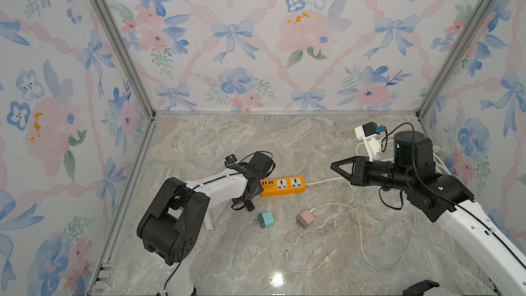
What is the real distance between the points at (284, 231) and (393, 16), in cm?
79.4
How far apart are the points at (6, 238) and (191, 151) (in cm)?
59.1
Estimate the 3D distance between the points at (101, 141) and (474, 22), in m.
1.264
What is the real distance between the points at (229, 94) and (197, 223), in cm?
78.6
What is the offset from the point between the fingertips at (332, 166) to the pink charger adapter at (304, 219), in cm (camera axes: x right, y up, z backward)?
-4.9, -18.4, -18.3
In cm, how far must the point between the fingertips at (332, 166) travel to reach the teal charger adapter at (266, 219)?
31.2
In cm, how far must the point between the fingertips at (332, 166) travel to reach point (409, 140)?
21.2
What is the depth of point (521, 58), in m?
0.784
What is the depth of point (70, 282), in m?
0.776
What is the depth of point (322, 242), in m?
0.886
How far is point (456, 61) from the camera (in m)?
1.028
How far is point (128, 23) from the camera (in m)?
0.956
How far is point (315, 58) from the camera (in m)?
1.065
